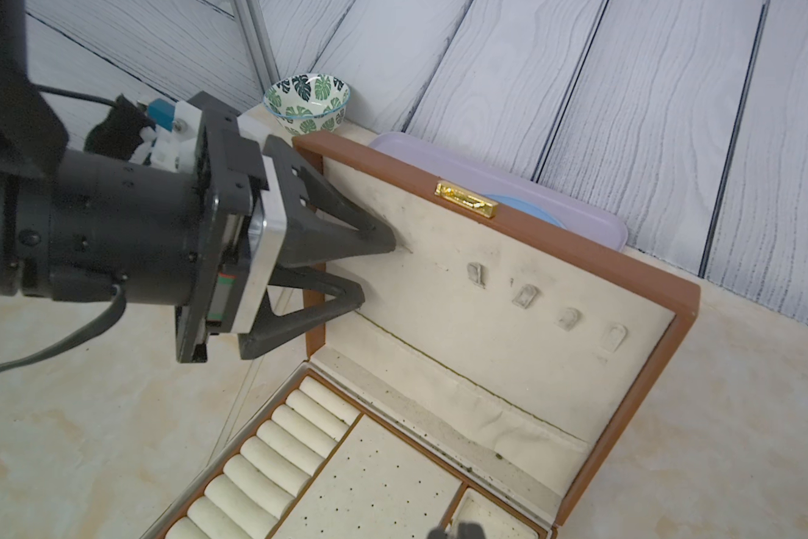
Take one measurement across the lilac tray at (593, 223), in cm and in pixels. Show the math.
Physical span: about 36.9 cm
Edges: (380, 135), (626, 237)
Span in the image = sqrt((626 - 380)^2 + (237 - 135)^2) = 266 px
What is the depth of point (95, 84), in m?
0.545
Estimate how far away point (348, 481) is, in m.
0.277
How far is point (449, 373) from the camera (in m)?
0.282
